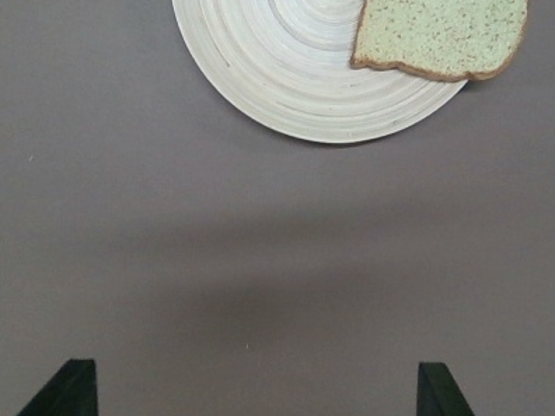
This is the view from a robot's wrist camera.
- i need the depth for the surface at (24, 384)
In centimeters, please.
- 56.4 centimeters
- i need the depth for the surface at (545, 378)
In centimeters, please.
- 56.6 centimeters
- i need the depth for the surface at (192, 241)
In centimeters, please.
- 54.0 centimeters
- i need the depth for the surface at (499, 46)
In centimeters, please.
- 45.1 centimeters
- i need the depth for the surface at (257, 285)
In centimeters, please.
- 54.9 centimeters
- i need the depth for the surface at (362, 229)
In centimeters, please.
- 54.0 centimeters
